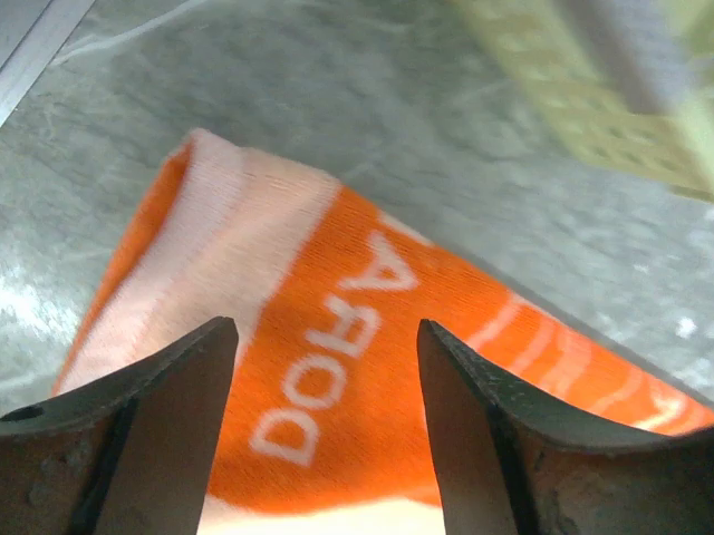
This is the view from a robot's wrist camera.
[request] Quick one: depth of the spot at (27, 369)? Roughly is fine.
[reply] about 166 mm
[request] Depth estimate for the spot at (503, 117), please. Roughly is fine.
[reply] about 202 mm
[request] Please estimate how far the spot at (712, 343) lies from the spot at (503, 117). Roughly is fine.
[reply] about 219 mm
